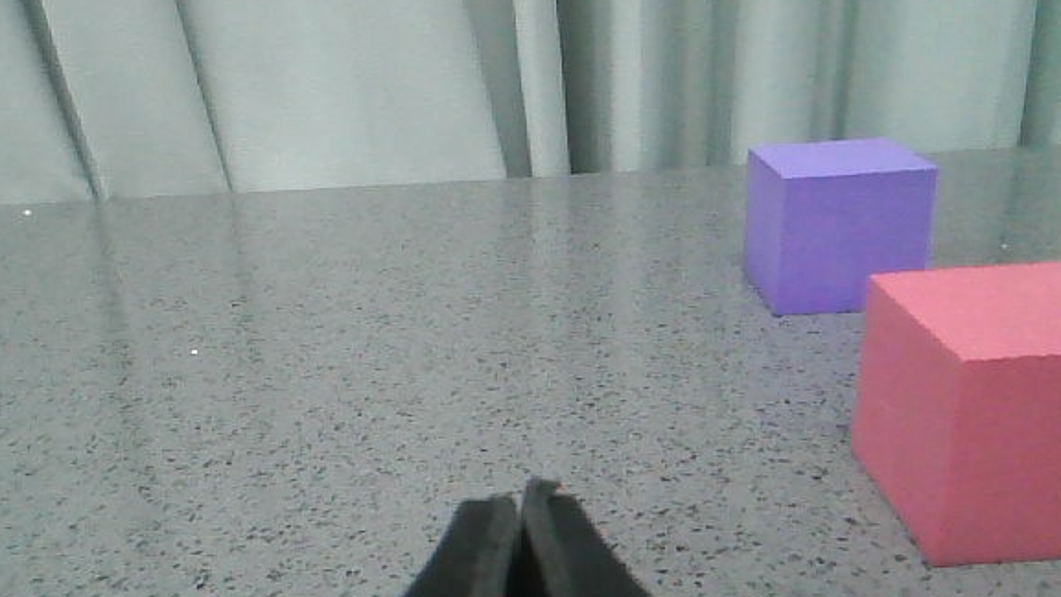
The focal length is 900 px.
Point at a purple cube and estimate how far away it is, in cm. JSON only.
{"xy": [837, 210], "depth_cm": 36.3}
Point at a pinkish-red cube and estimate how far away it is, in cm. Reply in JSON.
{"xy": [977, 428], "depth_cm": 21.6}
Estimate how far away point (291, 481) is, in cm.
28.9
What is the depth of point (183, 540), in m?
0.26
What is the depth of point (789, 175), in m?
0.36
